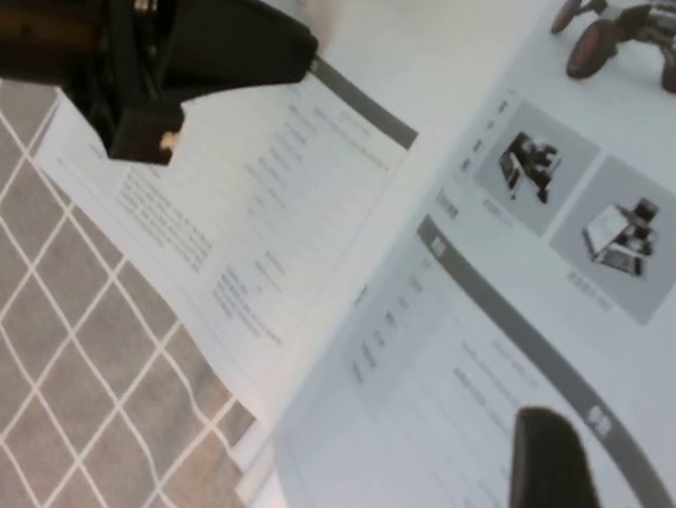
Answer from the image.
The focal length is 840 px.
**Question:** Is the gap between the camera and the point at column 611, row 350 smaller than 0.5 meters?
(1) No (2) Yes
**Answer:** 2

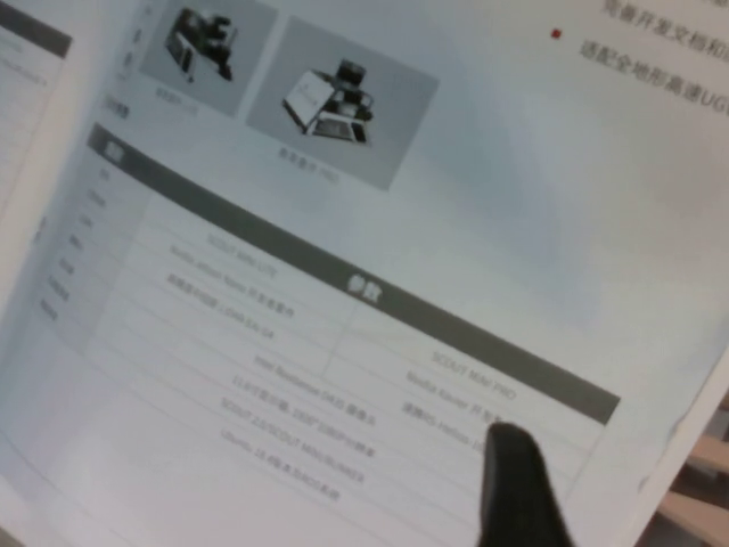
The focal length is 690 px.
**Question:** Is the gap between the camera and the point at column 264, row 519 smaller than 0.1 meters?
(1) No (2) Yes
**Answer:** 1

